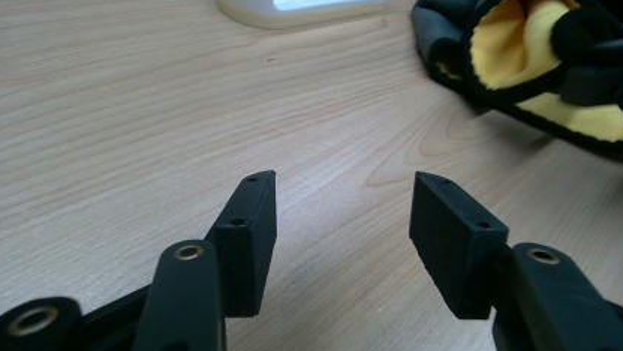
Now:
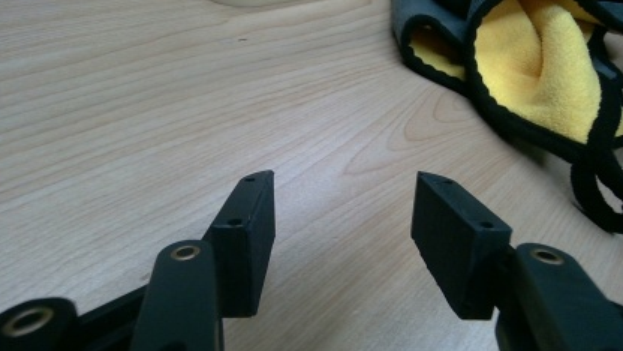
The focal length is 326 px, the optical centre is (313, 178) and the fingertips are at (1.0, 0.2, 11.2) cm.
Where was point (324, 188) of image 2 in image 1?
[348, 198]
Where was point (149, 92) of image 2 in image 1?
[189, 107]
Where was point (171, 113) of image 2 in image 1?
[210, 126]
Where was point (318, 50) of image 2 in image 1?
[339, 70]
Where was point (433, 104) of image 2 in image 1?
[446, 122]
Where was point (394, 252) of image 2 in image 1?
[413, 258]
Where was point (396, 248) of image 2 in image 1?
[414, 254]
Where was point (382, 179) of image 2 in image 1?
[401, 190]
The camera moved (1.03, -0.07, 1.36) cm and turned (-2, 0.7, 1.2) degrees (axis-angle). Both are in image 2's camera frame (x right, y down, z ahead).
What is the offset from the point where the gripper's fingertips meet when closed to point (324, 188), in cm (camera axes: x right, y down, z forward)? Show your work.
Match in image 1: (348, 198)
Lens distortion: small
Corrected for the turn = (348, 198) rotated by (2, -0.7, -1.2) degrees = (344, 186)
Shift in x = 344 - 324 = 20 px
Pixels from centre = 344 - 313 = 31 px
Depth = (focal length · move right - pixels from centre · move ahead) / shift = (326 · 1.03 - 31 · 1.36) / 20 = (335.78 - 42.16) / 20 = 293.62 / 20 = 14.7 cm
Right of the camera = (x - centre x) · depth / focal length = (324 - 313) · 14.7 / 326 = 0.5 cm
Down from the camera = (y - centre y) · depth / focal length = (188 - 178) · 14.7 / 326 = 0.5 cm
From the fingertips = (right, down, depth) - fingertips = (0.5, 0.5, 14.7) - (1.0, 0.2, 11.2) = (-0.5, 0.3, 3.5) cm
Between the fingers? no
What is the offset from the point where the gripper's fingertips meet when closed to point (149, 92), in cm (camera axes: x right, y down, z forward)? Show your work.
Match in image 1: (189, 107)
Lens distortion: small
Corrected for the turn = (189, 107) rotated by (2, -0.7, -1.2) degrees = (182, 97)
Shift in x = 182 - 149 = 33 px
Pixels from centre = 182 - 313 = -131 px
Depth = (focal length · move right - pixels from centre · move ahead) / shift = (326 · 1.03 - (-131) · 1.36) / 33 = (335.78 - (-178.16)) / 33 = 513.94 / 33 = 15.6 cm
Right of the camera = (x - centre x) · depth / focal length = (149 - 313) · 15.6 / 326 = -7.8 cm
Down from the camera = (y - centre y) · depth / focal length = (92 - 178) · 15.6 / 326 = -4.1 cm
From the fingertips = (right, down, depth) - fingertips = (-7.8, -4.1, 15.6) - (1.0, 0.2, 11.2) = (-8.8, -4.3, 4.4) cm
Between the fingers? no
